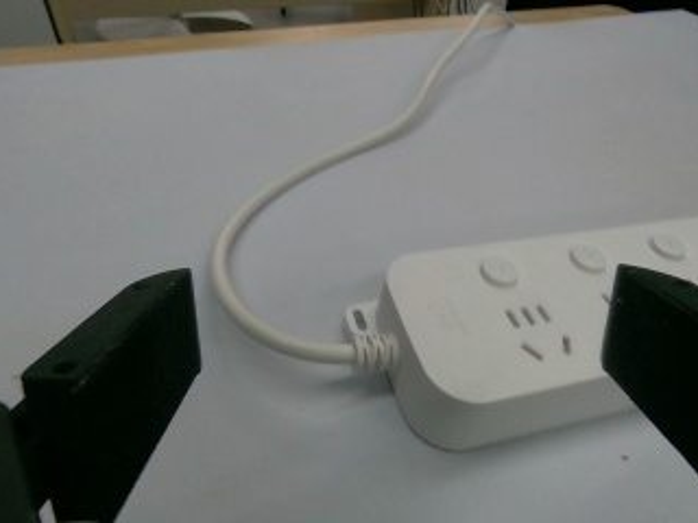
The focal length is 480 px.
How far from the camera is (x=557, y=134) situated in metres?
0.337

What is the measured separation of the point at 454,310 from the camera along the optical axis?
6.59 inches

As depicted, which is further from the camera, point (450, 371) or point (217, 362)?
point (217, 362)

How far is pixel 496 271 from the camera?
0.596ft

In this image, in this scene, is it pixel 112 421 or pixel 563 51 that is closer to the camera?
pixel 112 421

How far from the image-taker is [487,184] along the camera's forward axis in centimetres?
28.2

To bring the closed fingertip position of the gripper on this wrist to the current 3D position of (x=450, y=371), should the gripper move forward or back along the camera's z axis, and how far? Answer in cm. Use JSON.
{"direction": "forward", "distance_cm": 3.6}

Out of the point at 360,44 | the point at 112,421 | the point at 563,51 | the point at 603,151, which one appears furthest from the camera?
the point at 563,51

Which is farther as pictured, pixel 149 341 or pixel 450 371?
pixel 450 371

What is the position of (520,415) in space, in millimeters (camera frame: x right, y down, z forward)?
(55, 50, 153)

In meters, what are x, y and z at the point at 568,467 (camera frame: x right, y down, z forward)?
(0.075, 0.070, 0.160)

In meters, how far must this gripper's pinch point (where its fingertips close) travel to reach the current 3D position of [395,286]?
0.060

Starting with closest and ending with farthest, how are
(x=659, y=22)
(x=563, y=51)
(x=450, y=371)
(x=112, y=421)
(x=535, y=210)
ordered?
(x=112, y=421), (x=450, y=371), (x=535, y=210), (x=563, y=51), (x=659, y=22)

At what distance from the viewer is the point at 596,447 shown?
0.166m

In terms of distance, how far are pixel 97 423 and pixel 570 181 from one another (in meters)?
0.295

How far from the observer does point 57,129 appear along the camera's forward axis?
0.938ft

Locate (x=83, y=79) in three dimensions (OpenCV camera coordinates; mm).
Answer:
(-188, -130, 335)

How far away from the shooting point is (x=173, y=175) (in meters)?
0.262

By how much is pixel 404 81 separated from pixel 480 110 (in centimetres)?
6.6

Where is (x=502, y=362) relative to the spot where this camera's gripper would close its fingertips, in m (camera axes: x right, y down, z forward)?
(0.040, 0.025, 0.040)

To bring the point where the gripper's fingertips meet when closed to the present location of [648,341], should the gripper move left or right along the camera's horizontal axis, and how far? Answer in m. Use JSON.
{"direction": "right", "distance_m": 0.043}

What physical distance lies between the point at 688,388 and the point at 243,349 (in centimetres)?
14.5

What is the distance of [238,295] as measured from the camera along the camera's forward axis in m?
0.205

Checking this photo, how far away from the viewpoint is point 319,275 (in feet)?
0.713

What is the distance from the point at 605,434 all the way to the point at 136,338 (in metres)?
0.166

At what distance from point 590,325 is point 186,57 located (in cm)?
35.2

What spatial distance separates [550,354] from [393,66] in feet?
1.017
